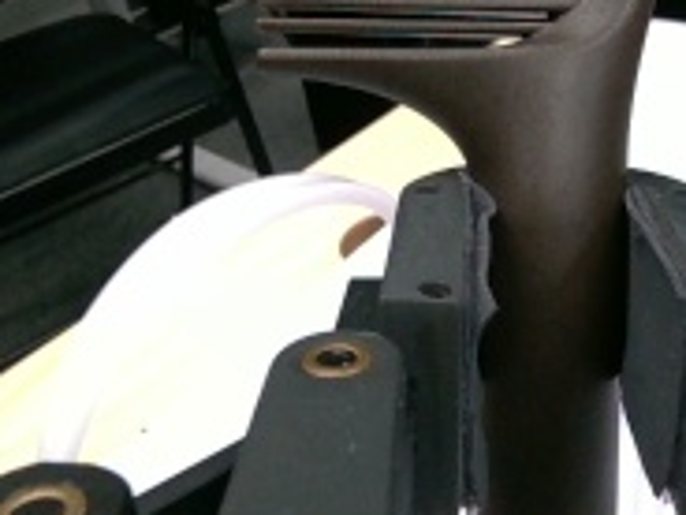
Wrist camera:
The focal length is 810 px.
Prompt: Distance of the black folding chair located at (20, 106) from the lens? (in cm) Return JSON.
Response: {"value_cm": 109.3}

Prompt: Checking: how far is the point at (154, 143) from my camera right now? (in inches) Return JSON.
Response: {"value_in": 40.7}

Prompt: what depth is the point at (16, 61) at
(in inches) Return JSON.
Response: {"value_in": 47.4}

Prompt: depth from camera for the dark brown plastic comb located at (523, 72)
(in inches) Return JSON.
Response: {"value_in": 3.7}

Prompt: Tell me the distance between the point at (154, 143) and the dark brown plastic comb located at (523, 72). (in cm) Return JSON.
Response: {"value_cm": 97.8}

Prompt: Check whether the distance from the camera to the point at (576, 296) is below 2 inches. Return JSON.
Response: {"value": false}

